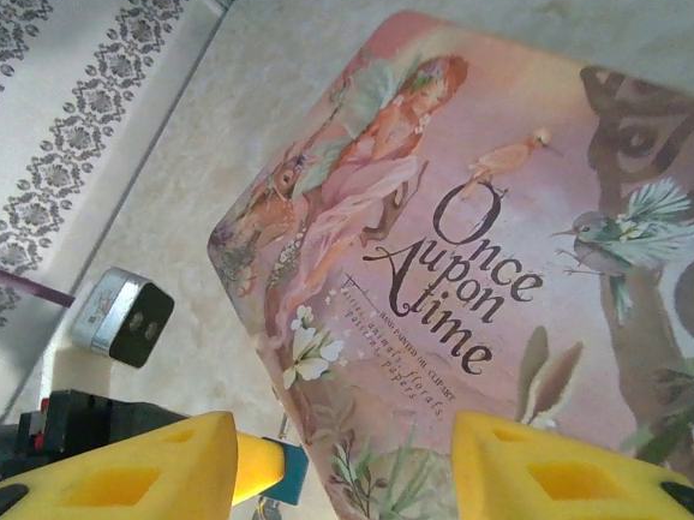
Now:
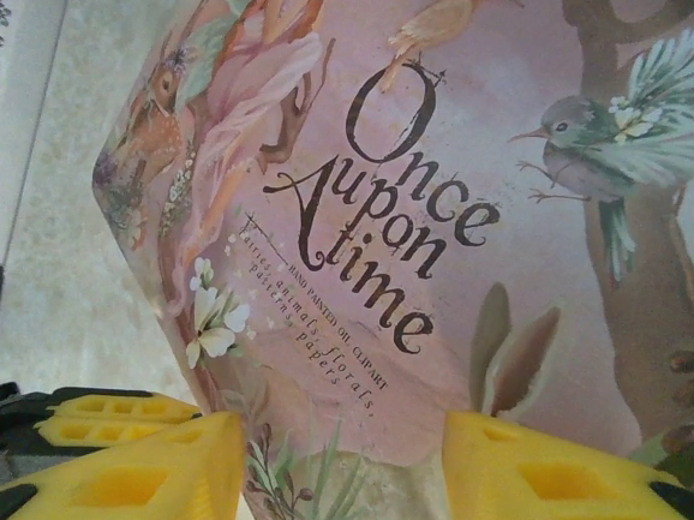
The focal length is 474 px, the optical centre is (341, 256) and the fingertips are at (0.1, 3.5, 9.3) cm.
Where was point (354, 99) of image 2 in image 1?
[441, 201]
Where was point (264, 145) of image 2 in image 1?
[366, 227]
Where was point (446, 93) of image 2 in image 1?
[508, 203]
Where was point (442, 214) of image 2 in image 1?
[502, 280]
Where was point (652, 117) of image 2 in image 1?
[642, 227]
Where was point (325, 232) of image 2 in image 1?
[412, 290]
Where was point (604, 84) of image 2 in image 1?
[613, 206]
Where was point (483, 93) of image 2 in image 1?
[534, 204]
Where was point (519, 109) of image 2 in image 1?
[557, 217]
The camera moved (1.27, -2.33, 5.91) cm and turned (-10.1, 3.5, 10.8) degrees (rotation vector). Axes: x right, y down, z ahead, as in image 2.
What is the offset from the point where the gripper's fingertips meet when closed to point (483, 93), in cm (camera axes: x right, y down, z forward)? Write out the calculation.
In image 1: (534, 204)
Lens distortion: small
Corrected for the turn = (534, 204) rotated by (10.1, -3.5, -10.8) degrees = (487, 86)
Parallax in y = 86 - 93 = -7 px, too small to triangulate
Estimated depth: about 10.4 cm
Right of the camera = (x - centre x) * depth / focal length = (483 - 341) * 10.4 / 474 = 3.1 cm
Down from the camera = (y - centre y) * depth / focal length = (93 - 256) * 10.4 / 474 = -3.6 cm
From the fingertips = (right, down, depth) - fingertips = (3.1, -3.6, 10.4) - (0.1, 3.5, 9.3) = (3.0, -7.1, 1.1) cm
Between the fingers? no
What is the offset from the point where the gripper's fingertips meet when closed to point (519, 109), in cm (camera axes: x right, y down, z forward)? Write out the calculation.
In image 1: (557, 217)
Lens distortion: small
Corrected for the turn = (557, 217) rotated by (10.1, -3.5, -10.8) degrees = (511, 95)
Parallax in y = 95 - 109 = -14 px
Pixels from centre = 95 - 256 = -161 px
Depth = (focal length * move down - pixels from centre * move ahead) / parallax = (474 * (-2.33) - (-161) * 5.91) / (-14) = (-1104.42 - (-951.51)) / (-14) = -152.91 / (-14) = 10.9 cm
Right of the camera = (x - centre x) * depth / focal length = (519 - 341) * 10.9 / 474 = 4.1 cm
Down from the camera = (y - centre y) * depth / focal length = (109 - 256) * 10.9 / 474 = -3.4 cm
From the fingertips = (right, down, depth) - fingertips = (4.1, -3.4, 10.9) - (0.1, 3.5, 9.3) = (4.0, -6.9, 1.6) cm
Between the fingers? no
